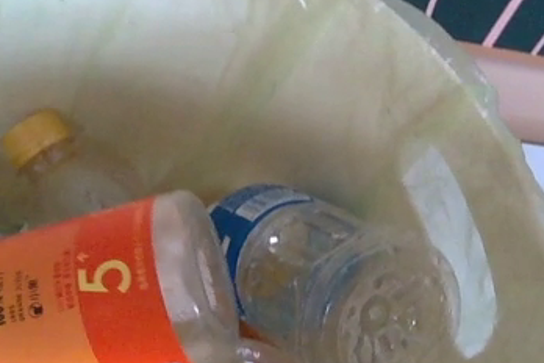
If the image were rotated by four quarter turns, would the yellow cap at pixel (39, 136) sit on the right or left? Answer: left
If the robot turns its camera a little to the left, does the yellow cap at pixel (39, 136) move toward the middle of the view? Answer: yes
